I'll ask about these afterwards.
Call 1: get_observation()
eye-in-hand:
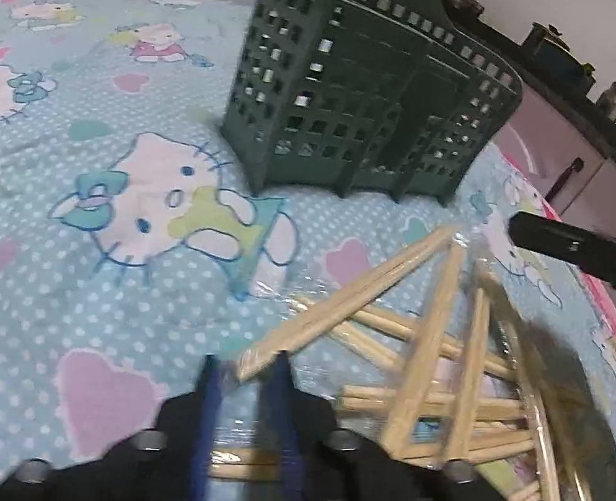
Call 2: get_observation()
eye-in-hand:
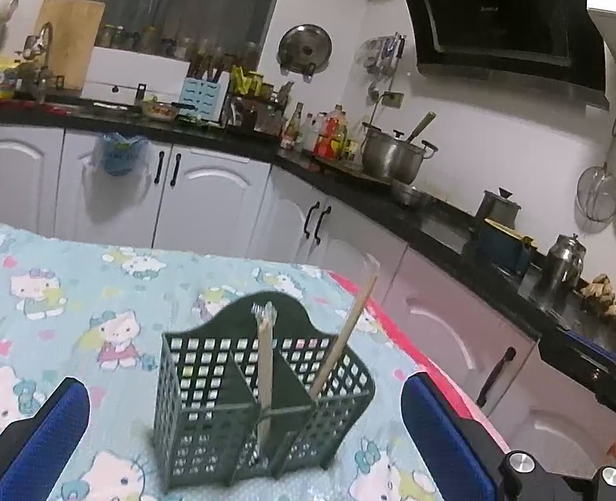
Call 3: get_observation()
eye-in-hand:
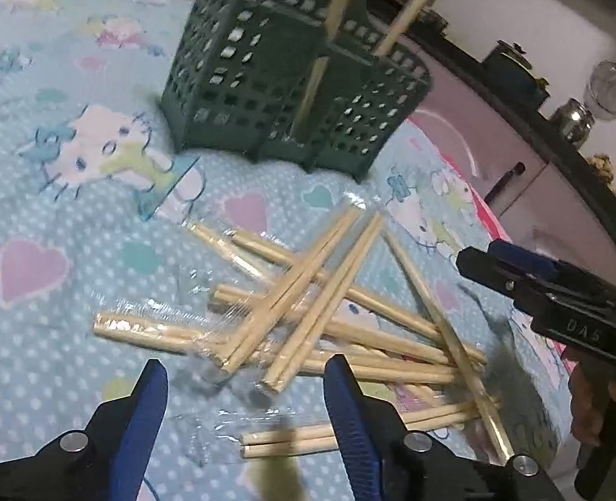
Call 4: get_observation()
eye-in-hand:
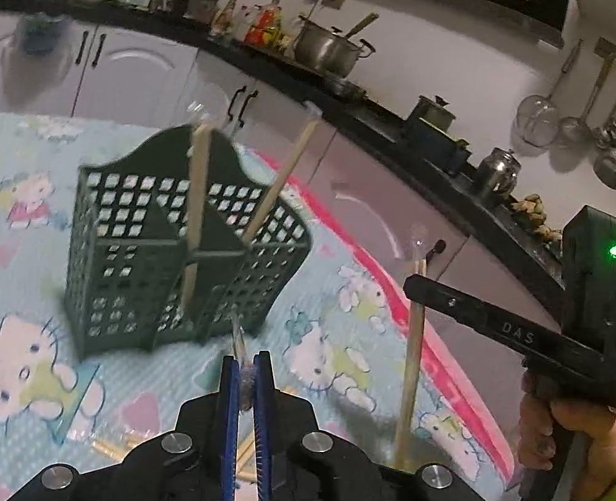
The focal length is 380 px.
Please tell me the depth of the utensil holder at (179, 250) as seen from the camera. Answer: Roughly 23.5 cm from the viewpoint.
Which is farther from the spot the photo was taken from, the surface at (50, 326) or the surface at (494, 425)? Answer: I think the surface at (494, 425).
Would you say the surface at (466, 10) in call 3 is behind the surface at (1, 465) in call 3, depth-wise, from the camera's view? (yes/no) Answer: yes
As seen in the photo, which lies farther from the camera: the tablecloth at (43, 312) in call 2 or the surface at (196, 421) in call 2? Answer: I think the tablecloth at (43, 312) in call 2.
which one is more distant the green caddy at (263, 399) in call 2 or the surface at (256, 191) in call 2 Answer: The surface at (256, 191) in call 2 sits farther back.
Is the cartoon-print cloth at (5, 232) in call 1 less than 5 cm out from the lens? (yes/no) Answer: no
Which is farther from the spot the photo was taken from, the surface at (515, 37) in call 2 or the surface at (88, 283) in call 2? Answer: It's the surface at (515, 37) in call 2.
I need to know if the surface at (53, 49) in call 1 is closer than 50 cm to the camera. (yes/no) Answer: yes
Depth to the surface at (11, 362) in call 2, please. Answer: 30.5 cm, roughly.
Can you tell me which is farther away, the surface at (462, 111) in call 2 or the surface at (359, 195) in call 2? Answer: Farther: the surface at (462, 111) in call 2
